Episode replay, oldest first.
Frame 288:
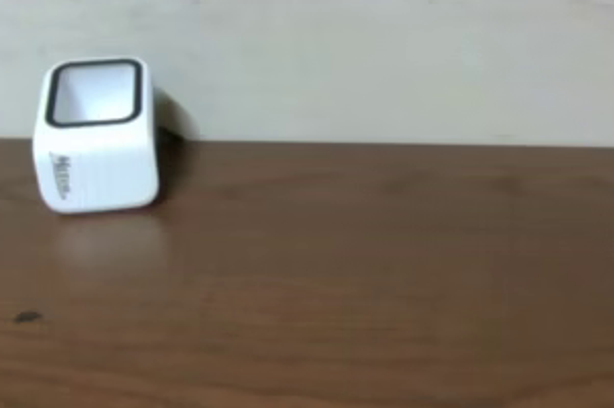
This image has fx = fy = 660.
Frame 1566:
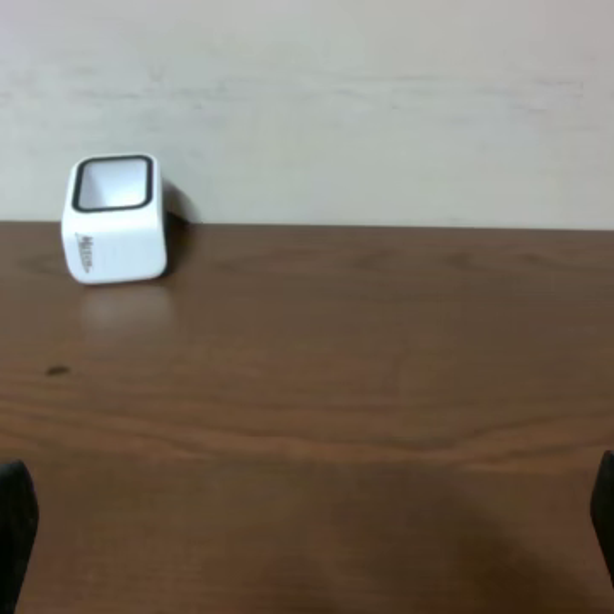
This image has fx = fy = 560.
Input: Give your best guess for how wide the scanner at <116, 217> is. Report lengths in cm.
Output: 9 cm
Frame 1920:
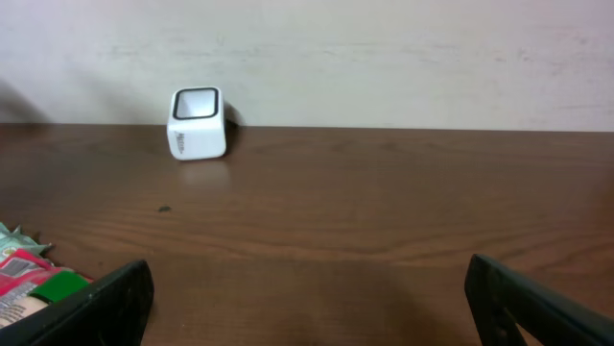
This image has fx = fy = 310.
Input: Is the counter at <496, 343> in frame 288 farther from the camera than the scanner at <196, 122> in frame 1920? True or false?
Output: False
